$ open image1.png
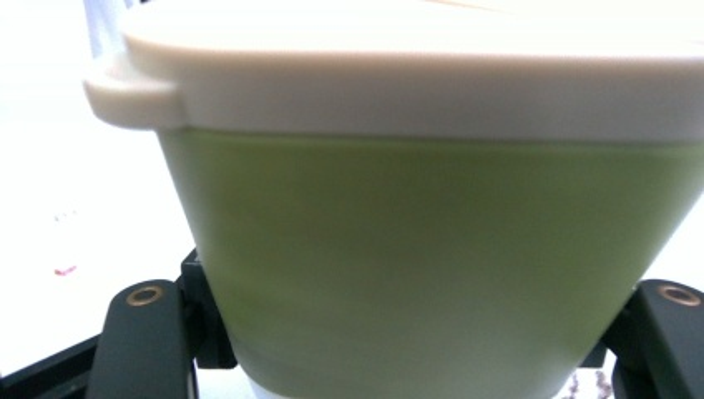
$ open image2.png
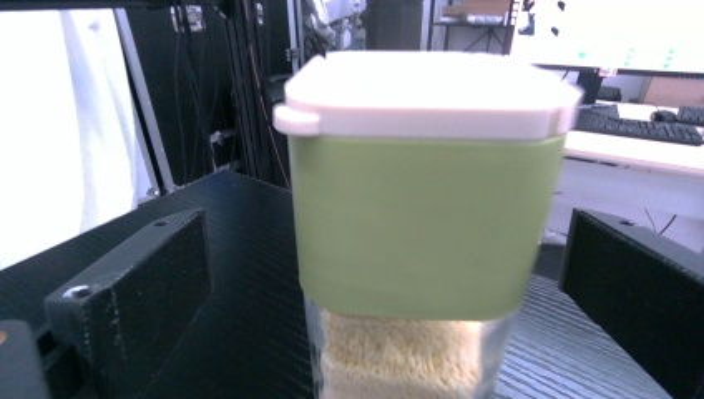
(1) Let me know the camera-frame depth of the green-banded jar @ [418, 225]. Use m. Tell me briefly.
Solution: 0.076 metres, roughly.
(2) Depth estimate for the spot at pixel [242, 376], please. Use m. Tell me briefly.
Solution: Maybe 0.162 metres.
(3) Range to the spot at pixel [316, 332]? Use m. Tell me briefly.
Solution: It's roughly 0.102 metres from the lens.
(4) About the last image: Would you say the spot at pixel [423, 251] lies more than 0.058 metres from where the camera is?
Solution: Yes.
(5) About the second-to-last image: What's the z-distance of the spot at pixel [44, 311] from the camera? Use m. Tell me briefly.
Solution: Roughly 0.178 metres.
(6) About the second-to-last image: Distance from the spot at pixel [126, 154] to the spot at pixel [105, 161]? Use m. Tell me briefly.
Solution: Best guess: 0.017 metres.
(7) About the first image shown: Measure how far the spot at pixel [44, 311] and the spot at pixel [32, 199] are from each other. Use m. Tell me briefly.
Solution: Just about 0.115 metres.
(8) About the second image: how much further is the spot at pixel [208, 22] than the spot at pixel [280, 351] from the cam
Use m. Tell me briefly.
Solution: 1.552 metres, approximately.
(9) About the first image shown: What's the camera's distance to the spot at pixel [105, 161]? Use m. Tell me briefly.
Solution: I'd say 0.292 metres.
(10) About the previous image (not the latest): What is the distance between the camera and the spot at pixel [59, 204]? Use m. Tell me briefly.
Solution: Close to 0.245 metres.
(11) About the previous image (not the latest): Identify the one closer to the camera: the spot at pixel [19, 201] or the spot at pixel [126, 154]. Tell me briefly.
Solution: The nearer one is the spot at pixel [19, 201].
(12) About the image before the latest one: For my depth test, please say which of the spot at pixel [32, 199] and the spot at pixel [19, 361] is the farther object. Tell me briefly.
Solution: I'd go with the spot at pixel [32, 199].
